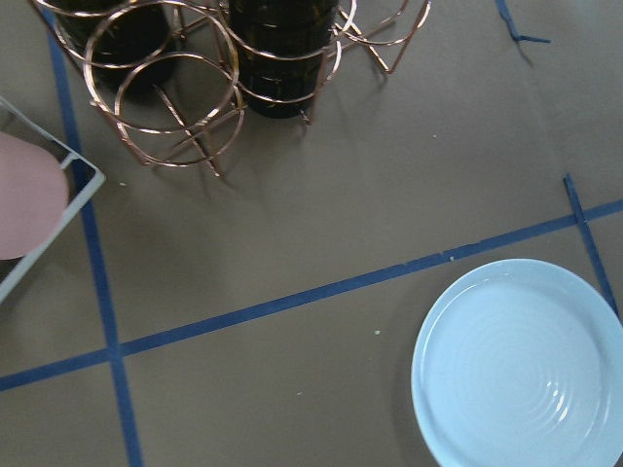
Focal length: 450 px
[INFO] estimated 3D distance, the spot at pixel (378, 335) to the spot at pixel (458, 142): 18.3 centimetres
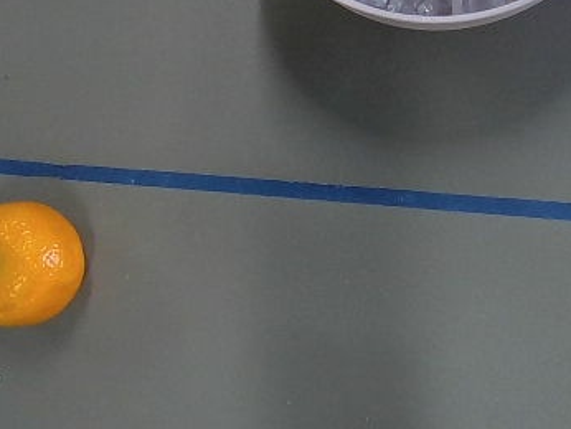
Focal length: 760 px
[INFO] estimated 3D distance, the spot at pixel (358, 45) to the spot at pixel (65, 28): 18.9 centimetres
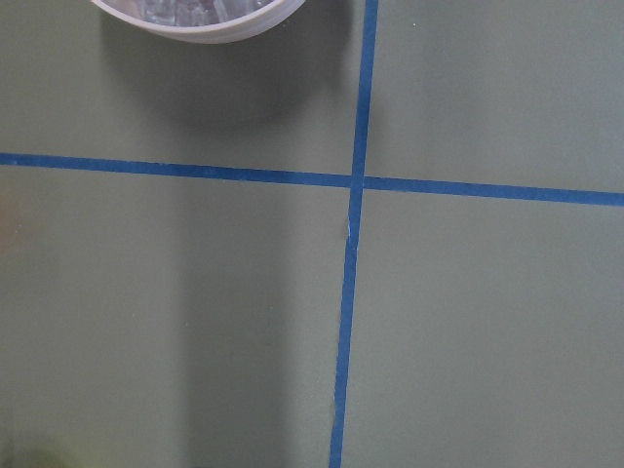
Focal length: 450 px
[INFO] estimated 3D distance, the spot at pixel (404, 59) to the spot at pixel (289, 344): 24.6 centimetres
